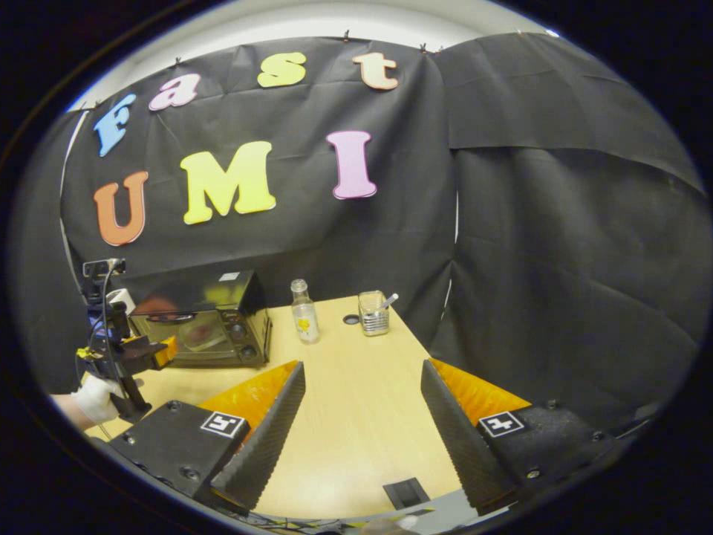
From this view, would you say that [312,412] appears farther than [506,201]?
No

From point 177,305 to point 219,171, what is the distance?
56.5cm

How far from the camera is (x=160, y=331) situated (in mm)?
399

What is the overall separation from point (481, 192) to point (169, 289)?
1127 millimetres

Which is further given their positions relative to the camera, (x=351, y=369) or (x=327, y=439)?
(x=351, y=369)

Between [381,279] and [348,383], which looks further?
[381,279]

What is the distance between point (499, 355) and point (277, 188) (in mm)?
1120

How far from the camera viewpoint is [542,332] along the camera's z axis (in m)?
0.584

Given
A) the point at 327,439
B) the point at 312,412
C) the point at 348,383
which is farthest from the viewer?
the point at 348,383

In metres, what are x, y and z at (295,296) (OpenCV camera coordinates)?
(-0.151, 0.079, 0.570)

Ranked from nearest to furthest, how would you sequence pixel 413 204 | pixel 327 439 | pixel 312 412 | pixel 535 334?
pixel 327 439, pixel 312 412, pixel 535 334, pixel 413 204

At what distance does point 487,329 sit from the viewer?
849mm

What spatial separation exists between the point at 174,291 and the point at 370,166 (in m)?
0.815

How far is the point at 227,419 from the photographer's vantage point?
0.063 m

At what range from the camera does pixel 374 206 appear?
2.875 ft

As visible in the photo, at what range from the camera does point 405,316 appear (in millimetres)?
1062

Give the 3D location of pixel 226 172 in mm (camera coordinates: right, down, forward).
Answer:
(-466, -394, 703)

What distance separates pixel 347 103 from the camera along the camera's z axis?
73.0cm

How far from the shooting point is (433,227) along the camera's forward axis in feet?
3.156

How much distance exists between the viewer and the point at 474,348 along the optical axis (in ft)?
3.037

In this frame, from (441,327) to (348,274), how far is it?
615 millimetres

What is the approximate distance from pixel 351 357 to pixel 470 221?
0.740 m

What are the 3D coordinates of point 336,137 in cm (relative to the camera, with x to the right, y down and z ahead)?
(-7.6, -54.7, 76.3)
